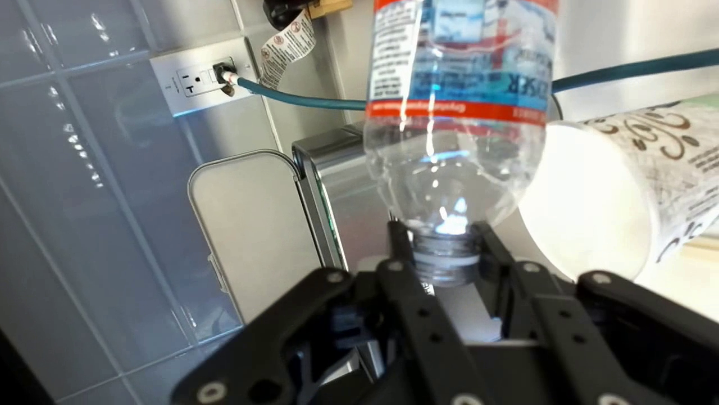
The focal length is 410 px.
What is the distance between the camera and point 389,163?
0.481 feet

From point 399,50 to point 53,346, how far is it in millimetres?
623

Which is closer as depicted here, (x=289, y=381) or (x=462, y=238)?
(x=289, y=381)

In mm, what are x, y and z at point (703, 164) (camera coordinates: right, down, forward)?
(149, -17, 180)

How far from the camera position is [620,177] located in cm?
17.6

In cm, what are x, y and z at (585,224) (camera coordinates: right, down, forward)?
(11.2, 1.0, 20.7)

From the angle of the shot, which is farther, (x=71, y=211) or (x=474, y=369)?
(x=71, y=211)

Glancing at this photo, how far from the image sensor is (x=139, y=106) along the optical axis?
0.482 m

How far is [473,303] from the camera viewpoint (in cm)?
35.5

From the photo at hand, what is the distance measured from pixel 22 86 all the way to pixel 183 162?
17.5cm

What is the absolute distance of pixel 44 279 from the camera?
0.508m

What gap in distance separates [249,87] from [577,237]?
30.5 cm

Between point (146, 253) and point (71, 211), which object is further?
point (146, 253)

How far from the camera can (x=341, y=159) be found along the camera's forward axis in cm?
30.7

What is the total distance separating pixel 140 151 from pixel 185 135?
5.5 cm

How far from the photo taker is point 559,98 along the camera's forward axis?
33.3 centimetres

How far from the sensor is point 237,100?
51.6 centimetres
